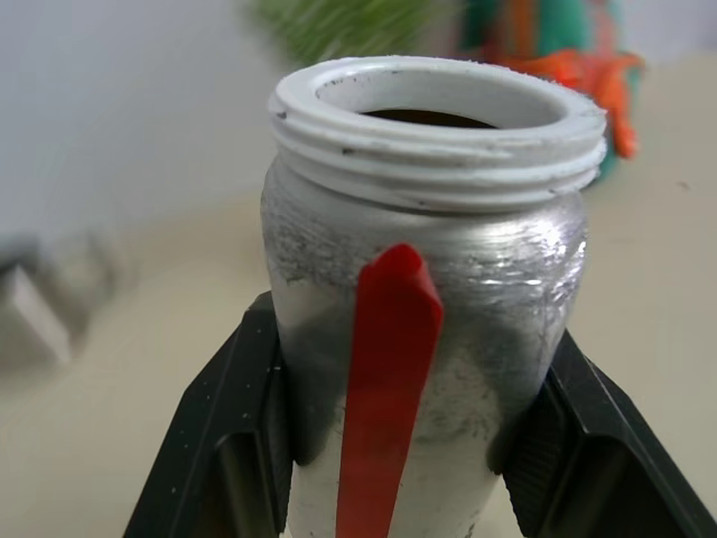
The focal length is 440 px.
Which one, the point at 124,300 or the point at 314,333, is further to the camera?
the point at 124,300

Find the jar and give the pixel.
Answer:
[426, 281]

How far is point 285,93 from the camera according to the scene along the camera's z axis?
0.059 m

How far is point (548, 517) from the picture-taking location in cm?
6.5

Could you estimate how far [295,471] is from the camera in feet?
0.254

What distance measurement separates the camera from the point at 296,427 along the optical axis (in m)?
0.071

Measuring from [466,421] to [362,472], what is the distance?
0.018 metres

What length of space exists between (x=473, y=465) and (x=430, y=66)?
63 mm

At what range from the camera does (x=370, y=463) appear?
0.214 feet

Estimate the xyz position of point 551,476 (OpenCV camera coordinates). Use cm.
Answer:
(2.8, 3.0, 6.3)

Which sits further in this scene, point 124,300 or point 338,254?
point 124,300

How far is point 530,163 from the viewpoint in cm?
5.2

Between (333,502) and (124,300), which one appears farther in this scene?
(124,300)

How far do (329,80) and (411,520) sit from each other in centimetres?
7.2

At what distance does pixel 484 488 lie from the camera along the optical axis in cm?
7.6

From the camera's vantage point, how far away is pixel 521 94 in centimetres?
6.7

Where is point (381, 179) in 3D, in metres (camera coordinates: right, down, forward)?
(0.003, -0.011, 0.052)
